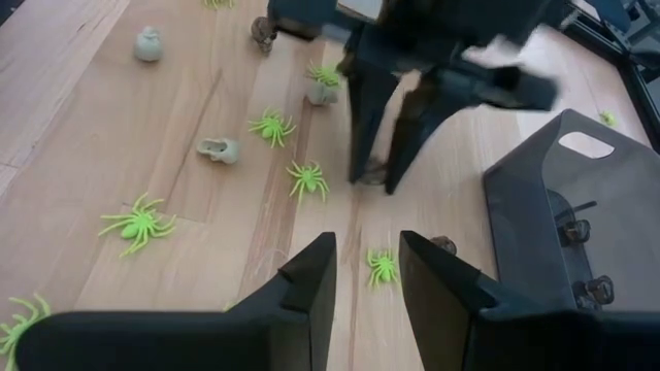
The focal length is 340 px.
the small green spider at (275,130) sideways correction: Left by 5.0cm.
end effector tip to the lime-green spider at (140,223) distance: 12.6cm.
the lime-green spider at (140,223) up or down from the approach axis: Down.
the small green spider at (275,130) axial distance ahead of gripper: 13.5cm.
